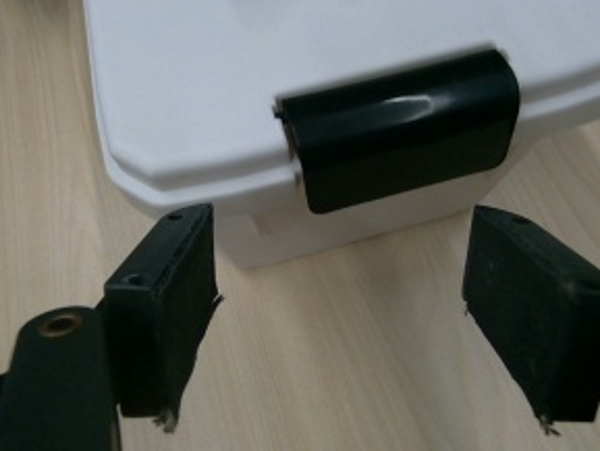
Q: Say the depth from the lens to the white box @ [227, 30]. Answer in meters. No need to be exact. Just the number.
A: 0.14
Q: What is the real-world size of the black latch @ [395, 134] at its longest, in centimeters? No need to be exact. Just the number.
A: 7
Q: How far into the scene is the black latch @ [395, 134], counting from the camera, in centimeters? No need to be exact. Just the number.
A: 13
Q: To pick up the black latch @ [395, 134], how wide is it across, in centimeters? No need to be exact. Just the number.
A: 4
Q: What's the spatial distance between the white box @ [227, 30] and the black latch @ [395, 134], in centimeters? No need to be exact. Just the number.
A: 6
